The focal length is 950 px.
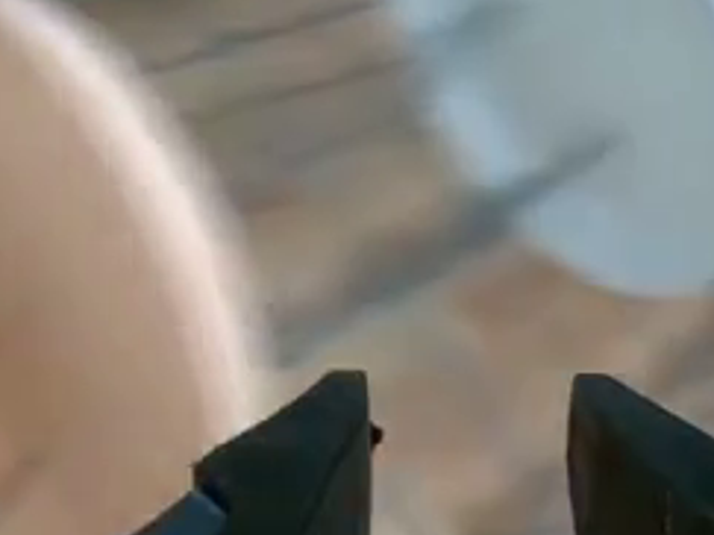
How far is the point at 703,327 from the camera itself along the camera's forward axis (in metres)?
0.605

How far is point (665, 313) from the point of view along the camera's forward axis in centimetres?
59.1

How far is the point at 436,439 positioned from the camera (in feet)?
1.531

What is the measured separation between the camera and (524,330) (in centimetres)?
52.8

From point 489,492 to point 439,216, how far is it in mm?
155

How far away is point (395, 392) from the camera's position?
468 millimetres

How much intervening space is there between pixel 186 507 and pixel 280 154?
43.5 centimetres

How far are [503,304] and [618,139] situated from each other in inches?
6.05

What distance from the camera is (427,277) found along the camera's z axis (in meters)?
0.511

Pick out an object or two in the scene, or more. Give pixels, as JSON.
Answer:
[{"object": "peach plate", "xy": [39, 274]}]

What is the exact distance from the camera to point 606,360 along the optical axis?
1.797 ft

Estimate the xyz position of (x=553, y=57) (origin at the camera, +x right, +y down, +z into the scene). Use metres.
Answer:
(0.084, -0.090, 0.407)

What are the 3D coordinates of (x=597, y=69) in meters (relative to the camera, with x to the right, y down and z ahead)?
(0.099, -0.082, 0.391)

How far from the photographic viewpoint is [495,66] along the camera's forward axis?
17.25 inches

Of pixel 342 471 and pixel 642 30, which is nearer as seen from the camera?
pixel 342 471

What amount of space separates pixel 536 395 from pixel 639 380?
8.0cm

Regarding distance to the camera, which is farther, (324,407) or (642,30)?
(642,30)
